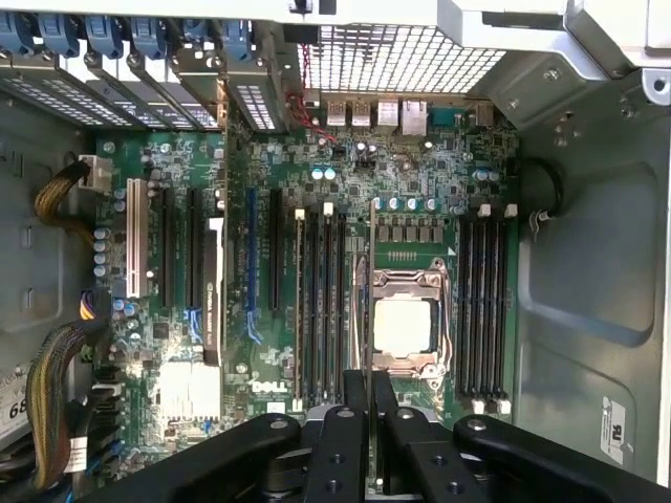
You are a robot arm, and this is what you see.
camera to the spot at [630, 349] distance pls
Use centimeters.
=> 20 cm
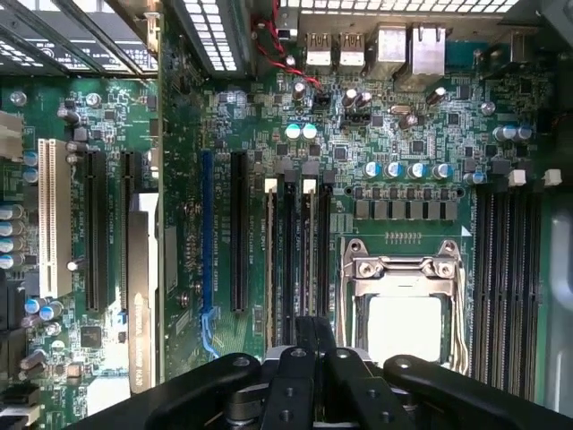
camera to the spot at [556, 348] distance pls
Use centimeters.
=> 21 cm
